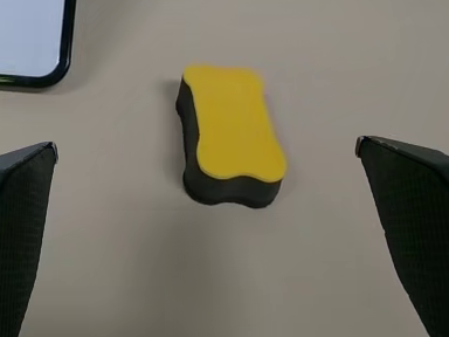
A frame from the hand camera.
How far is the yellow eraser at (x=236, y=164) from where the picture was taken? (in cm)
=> 17.5 centimetres
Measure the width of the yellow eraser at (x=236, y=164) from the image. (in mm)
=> 37 millimetres
